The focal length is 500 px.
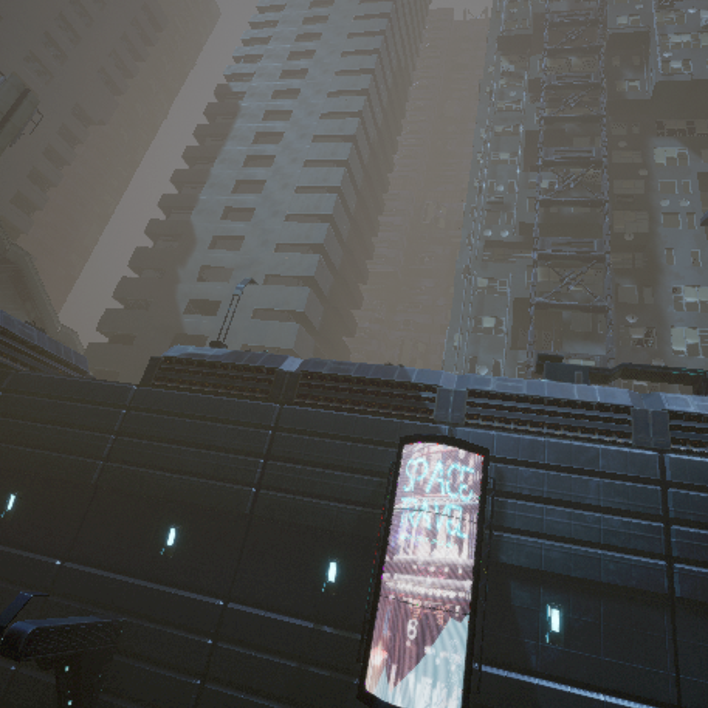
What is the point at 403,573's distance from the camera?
14.8 m

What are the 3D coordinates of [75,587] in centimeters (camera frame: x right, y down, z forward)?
(-865, 720, 1703)

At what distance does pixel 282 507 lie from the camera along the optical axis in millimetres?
16282

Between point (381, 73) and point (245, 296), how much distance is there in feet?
93.6

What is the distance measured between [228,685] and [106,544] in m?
6.07

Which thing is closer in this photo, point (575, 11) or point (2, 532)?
point (2, 532)

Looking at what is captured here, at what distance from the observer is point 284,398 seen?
18142 millimetres

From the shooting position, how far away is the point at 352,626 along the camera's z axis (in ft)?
48.8

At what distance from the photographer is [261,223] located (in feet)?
134

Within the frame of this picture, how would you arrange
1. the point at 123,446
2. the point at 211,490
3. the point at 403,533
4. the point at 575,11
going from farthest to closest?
the point at 575,11
the point at 123,446
the point at 211,490
the point at 403,533

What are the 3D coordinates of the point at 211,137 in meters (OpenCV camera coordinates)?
(-13.90, -21.44, 47.72)

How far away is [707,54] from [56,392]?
151ft

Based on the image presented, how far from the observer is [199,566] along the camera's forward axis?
1648 centimetres

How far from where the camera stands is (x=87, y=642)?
48.6 ft

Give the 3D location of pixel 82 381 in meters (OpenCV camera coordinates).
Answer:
(-10.50, 0.97, 20.33)

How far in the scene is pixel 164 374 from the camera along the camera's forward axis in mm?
19919

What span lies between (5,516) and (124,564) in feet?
17.6

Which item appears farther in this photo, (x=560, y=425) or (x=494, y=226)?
(x=494, y=226)

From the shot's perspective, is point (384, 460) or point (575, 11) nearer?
point (384, 460)

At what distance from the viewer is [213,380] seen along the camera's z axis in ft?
63.1

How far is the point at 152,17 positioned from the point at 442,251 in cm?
4906

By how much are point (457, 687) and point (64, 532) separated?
13.5 m

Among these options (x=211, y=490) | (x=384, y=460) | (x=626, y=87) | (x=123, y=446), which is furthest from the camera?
(x=626, y=87)
